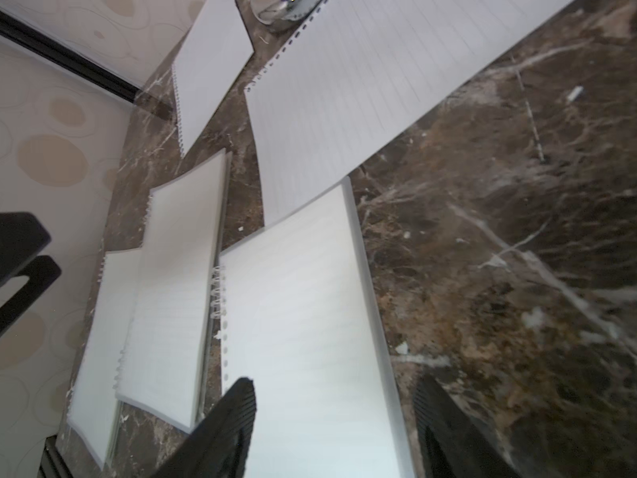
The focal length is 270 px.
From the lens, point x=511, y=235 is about 11.8 cm away.
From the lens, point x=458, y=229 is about 13.4 cm away.
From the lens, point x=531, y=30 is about 12.9 cm away.
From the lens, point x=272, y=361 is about 19.6 cm away.
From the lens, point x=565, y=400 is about 9.6 cm away.
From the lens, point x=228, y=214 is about 28.6 cm away.
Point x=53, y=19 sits 56.3 cm from the camera.
